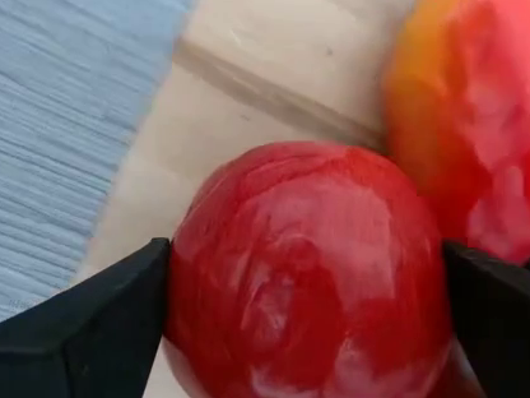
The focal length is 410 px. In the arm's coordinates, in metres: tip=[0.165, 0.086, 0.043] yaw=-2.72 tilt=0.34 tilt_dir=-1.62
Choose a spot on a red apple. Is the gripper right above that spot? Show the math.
Red apple: at (308, 329)
Spot straight below the gripper: (310, 254)
Error right in the picture ~ -0.007 m
Error up in the picture ~ -0.009 m
Picture right, in the arm's axes = (cos(yaw), sin(yaw)) = (cos(-2.72), sin(-2.72)) = (-0.912, -0.409)
Picture up, in the arm's axes = (-sin(yaw), cos(yaw)) = (0.409, -0.912)
Move = error right * picture right + error up * picture up = -0.007 * (-0.912, -0.409) + (-0.009) * (0.409, -0.912) = (0.003, 0.011) m
Target = tip + move = (0.165, 0.086) + (0.003, 0.011) = (0.168, 0.097) m
Distance to move = sqrt(0.003**2 + 0.011**2) = 0.011 m
Lined up (within 0.02 m)? 0.011 < 0.02, so yes
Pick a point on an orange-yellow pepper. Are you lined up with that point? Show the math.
Orange-yellow pepper: at (479, 89)
Spot straight below the gripper: (310, 254)
Error right in the picture ~ 0.057 m
Error up in the picture ~ 0.047 m
Picture right, in the arm's axes = (cos(yaw), sin(yaw)) = (cos(-2.72), sin(-2.72)) = (-0.912, -0.409)
Picture up, in the arm's axes = (-sin(yaw), cos(yaw)) = (0.409, -0.912)
Move = error right * picture right + error up * picture up = 0.057 * (-0.912, -0.409) + 0.047 * (0.409, -0.912) = (-0.033, -0.066) m
Target = tip + move = (0.165, 0.086) + (-0.033, -0.066) = (0.132, 0.020) m
Distance to move = sqrt((-0.033)**2 + (-0.066)**2) = 0.074 m
Lined up (within 0.02 m)? 0.074 >= 0.02, so no
